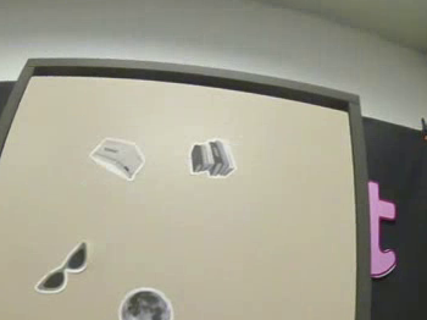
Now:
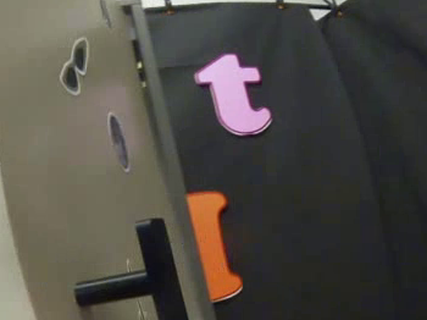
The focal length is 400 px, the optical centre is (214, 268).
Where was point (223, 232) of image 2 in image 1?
out of view
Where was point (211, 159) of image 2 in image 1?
hidden
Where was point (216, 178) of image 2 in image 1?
hidden
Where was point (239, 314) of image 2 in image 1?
out of view
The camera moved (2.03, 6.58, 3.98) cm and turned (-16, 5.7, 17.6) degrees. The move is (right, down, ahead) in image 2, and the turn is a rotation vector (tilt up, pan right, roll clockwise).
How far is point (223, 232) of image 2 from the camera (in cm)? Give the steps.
In image 1: out of view, so can't triangulate
Depth by eye: about 85.4 cm
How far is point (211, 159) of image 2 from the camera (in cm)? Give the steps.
In image 1: hidden, so can't triangulate
Depth by eye: about 84.3 cm
